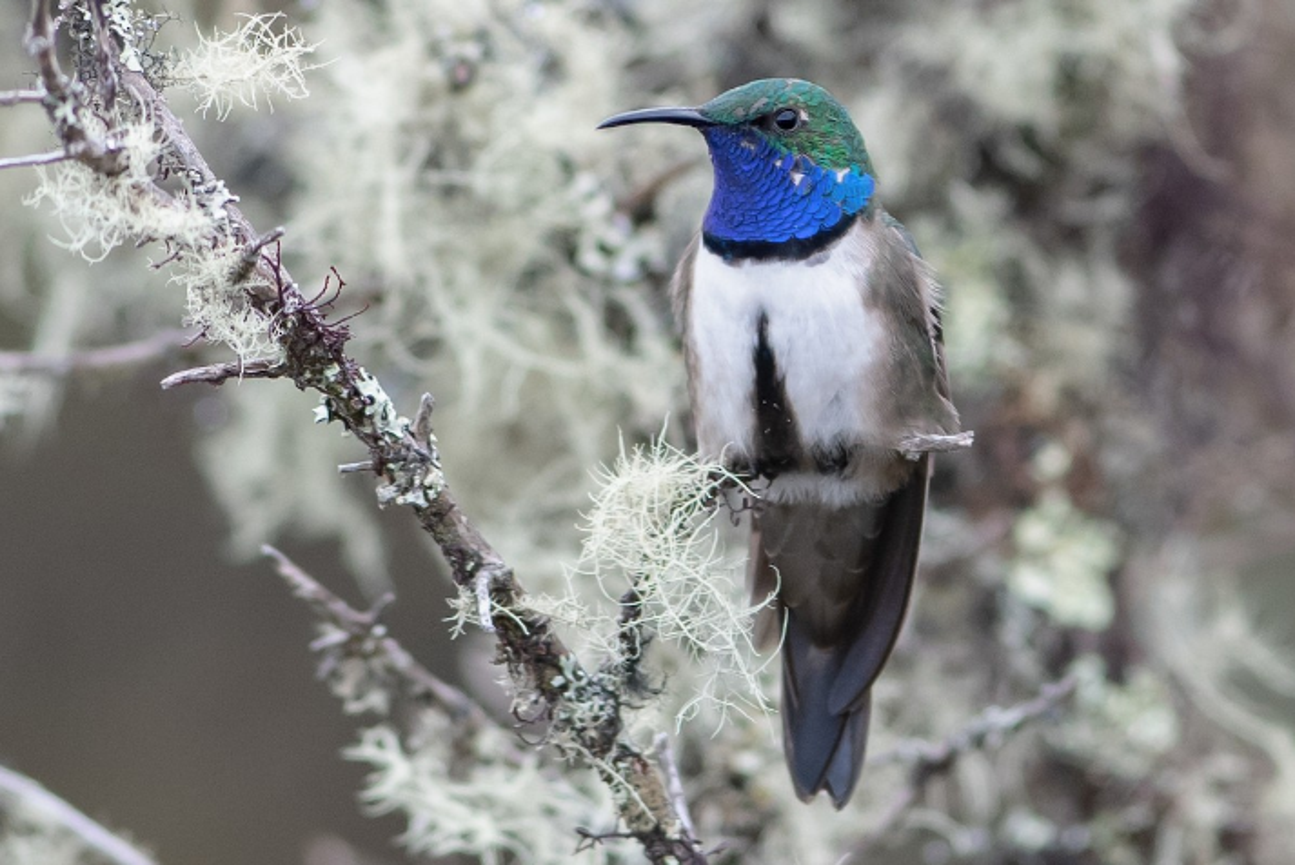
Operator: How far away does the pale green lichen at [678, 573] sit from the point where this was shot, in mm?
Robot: Maybe 274 mm.
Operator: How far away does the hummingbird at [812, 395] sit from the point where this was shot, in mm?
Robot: Maybe 343 mm.
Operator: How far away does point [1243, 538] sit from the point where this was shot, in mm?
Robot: Maybe 461 mm.
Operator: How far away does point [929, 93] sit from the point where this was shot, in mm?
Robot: Maybe 413 mm.
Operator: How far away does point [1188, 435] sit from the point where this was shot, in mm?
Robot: Maybe 420 mm.
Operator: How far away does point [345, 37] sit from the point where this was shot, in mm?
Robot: Maybe 394 mm.
